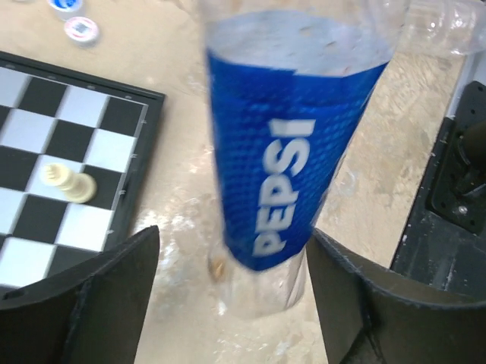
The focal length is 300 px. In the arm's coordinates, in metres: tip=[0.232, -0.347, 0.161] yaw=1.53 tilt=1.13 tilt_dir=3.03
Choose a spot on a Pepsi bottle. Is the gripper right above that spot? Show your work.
Pepsi bottle: at (292, 152)
Spot straight below the gripper: (231, 233)
Gap right in the picture: about 0.008 m
Gap up in the picture: about 0.014 m
Picture right, in the arm's axes = (cos(yaw), sin(yaw)) = (cos(1.53), sin(1.53)) = (0.041, 0.999)
Picture up, in the arm's axes = (-sin(yaw), cos(yaw)) = (-0.999, 0.041)
Move = gap right * picture right + gap up * picture up = 0.008 * (0.041, 0.999) + 0.014 * (-0.999, 0.041) = (-0.014, 0.009) m
Goal = tip + move = (0.232, -0.347) + (-0.014, 0.009) = (0.218, -0.338) m
Distance to move = sqrt((-0.014)^2 + 0.009^2) = 0.017 m
Lined up (within 0.02 m)? 0.017 < 0.02, so yes
